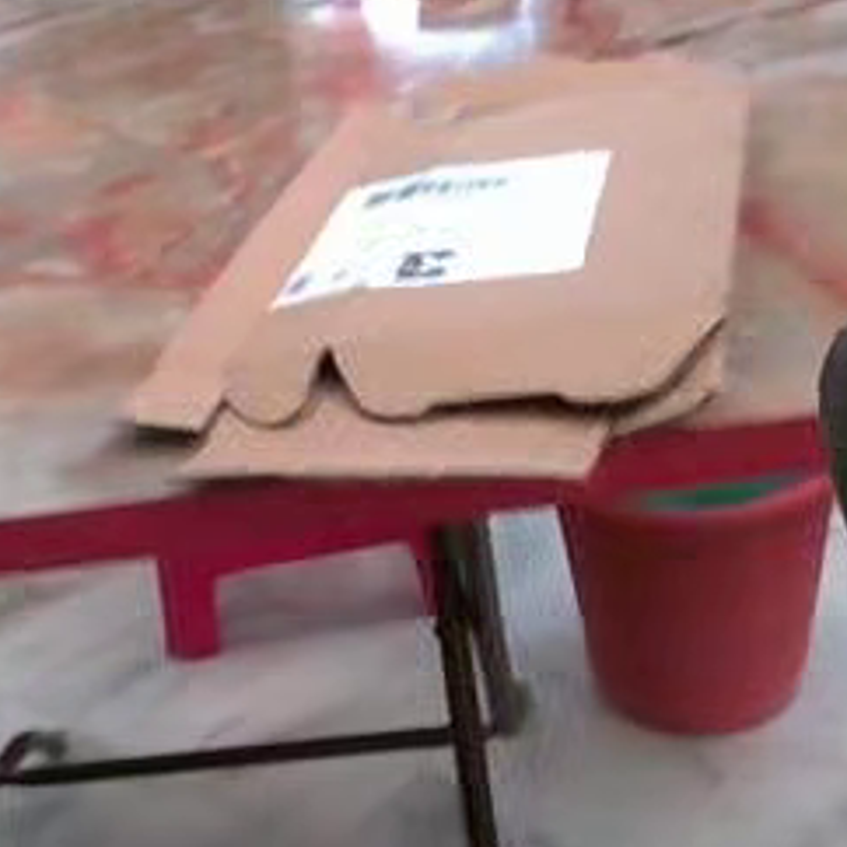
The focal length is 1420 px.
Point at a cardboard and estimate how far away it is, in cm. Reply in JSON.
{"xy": [509, 372], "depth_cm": 34.4}
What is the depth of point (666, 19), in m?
0.627
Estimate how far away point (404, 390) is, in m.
0.353
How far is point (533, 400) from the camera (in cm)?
33.8
